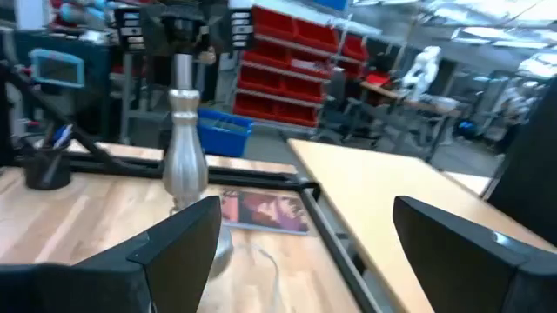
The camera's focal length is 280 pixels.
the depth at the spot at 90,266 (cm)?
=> 5.4
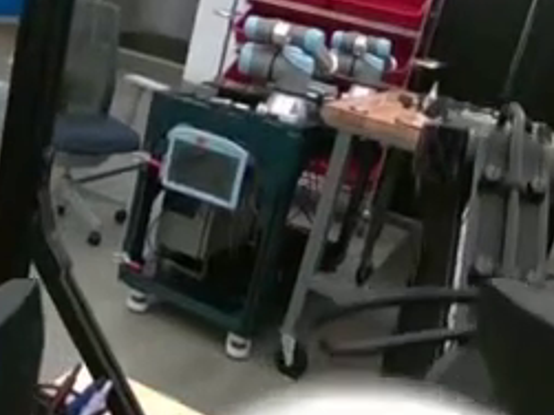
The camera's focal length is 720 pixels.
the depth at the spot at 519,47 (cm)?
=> 373.5
